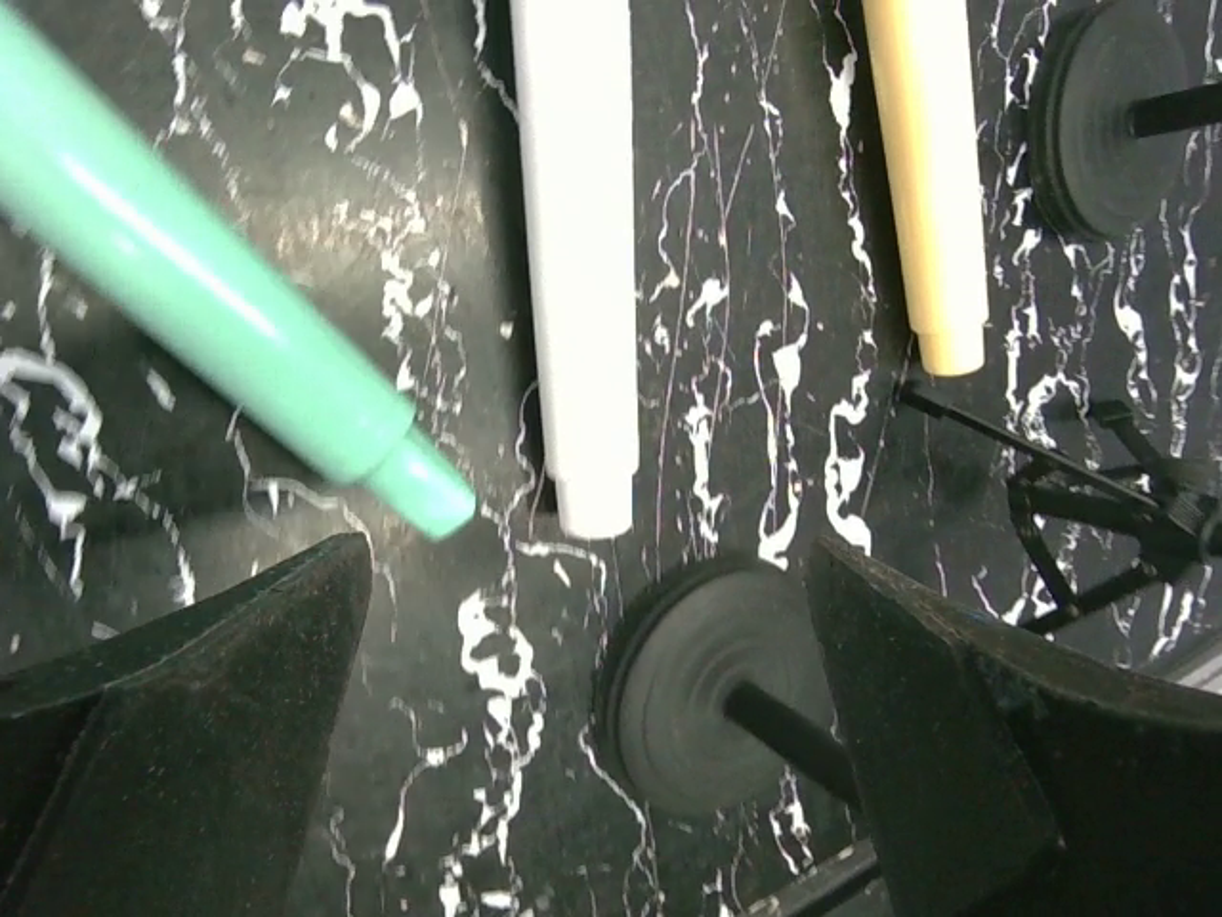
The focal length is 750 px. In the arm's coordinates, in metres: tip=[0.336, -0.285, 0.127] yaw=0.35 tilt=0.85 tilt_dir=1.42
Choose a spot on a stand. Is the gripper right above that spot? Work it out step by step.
Stand: pixel (1114, 109)
Spot straight below the gripper: (451, 484)
Offset right in the image ≈ 0.321 m
Offset up in the image ≈ 0.153 m
Image right, in the arm's axes = (cos(yaw), sin(yaw)) = (cos(0.35), sin(0.35)) = (0.939, 0.343)
Image up, in the arm's axes = (-sin(yaw), cos(yaw)) = (-0.343, 0.939)
Move = offset right × image right + offset up × image up = 0.321 × (0.939, 0.343) + 0.153 × (-0.343, 0.939) = (0.249, 0.254) m
Target = tip + move = (0.336, -0.285) + (0.249, 0.254) = (0.585, -0.031) m
Distance to move = √(0.249² + 0.254²) = 0.356 m
Lined up (within 0.02 m)? 0.356 ≥ 0.02, so no
